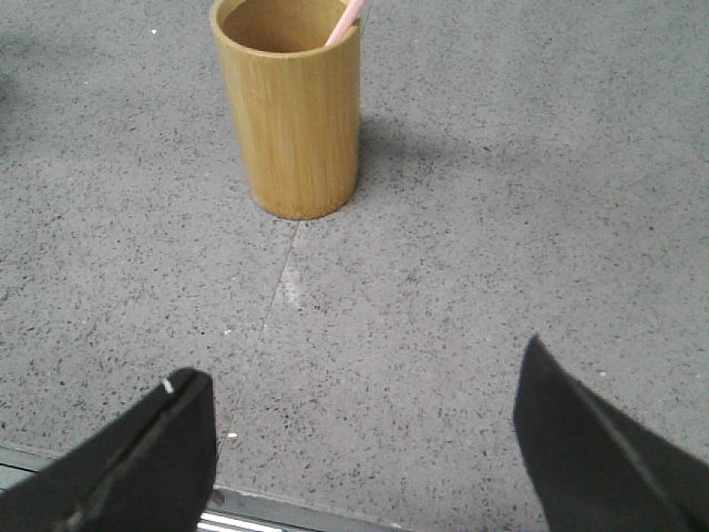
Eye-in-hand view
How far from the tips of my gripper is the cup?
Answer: 21.3cm
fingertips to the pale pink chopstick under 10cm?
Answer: no
